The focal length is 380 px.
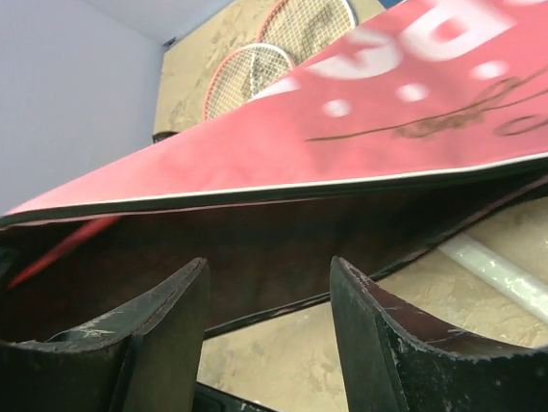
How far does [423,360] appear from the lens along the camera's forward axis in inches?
2.23

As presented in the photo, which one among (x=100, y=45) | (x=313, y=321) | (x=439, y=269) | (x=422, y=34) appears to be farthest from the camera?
(x=100, y=45)

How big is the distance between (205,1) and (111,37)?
246 mm

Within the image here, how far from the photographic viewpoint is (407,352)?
2.48 inches

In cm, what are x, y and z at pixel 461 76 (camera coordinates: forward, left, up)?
(30.3, -14.9, 10.3)

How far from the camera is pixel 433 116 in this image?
0.274 metres

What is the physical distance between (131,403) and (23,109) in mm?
836

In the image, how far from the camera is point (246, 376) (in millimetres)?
518

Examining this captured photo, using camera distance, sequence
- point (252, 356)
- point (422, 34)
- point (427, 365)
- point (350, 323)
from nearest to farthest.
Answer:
1. point (427, 365)
2. point (350, 323)
3. point (422, 34)
4. point (252, 356)

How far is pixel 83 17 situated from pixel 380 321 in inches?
38.34

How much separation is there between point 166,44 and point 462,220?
85.4 centimetres

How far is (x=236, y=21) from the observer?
0.725 m

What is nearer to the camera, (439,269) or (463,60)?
(463,60)

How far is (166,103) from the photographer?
2.834ft

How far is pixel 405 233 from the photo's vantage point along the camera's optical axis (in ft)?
1.156

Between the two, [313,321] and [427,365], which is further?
[313,321]

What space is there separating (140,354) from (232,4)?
2.624 feet

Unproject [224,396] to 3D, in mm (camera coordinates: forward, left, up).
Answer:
(539, 72, -277)

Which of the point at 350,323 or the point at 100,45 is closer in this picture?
the point at 350,323

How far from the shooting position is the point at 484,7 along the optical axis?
33.6 cm

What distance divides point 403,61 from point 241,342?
415 mm

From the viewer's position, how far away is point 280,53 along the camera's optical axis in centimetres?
59.7

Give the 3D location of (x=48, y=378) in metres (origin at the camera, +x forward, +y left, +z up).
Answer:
(0.047, 0.029, -0.022)
